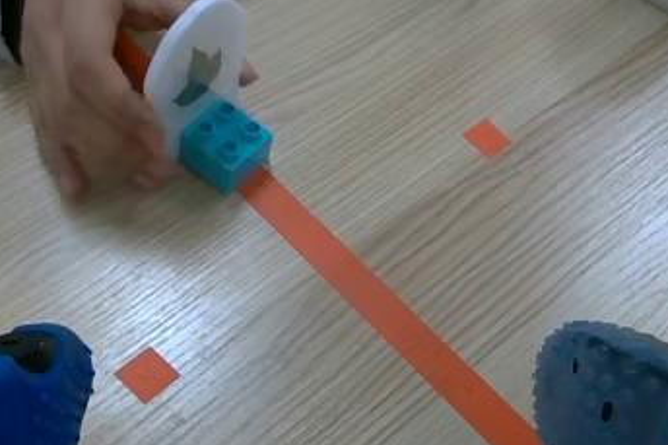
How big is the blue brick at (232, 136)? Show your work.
Real size ≈ 3.7 cm
Edge pixels: (202, 176), (250, 114)
Size in pixels = √((250 - 202)² + (176 - 114)²) = 78 px
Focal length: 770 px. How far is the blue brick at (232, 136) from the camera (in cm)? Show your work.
Distance from the camera = focal length · real size / size in pixels = 770 · 3.7 / 78 = 36.5 cm
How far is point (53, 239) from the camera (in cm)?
35.0
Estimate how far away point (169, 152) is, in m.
0.357
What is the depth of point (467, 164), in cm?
38.3
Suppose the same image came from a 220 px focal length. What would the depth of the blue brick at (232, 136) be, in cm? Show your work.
Distance from the camera = focal length · real size / size in pixels = 220 · 3.7 / 78 = 10.4 cm
